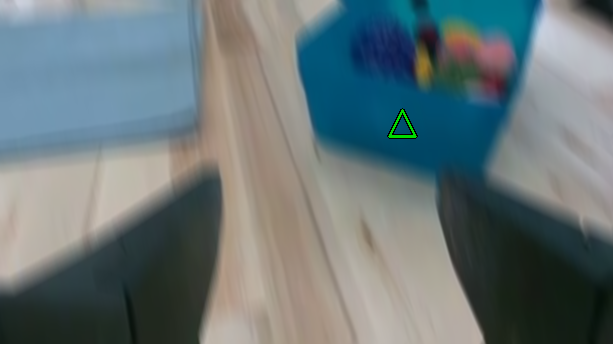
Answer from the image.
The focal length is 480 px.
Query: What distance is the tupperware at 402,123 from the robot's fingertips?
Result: roughly 0.171 meters
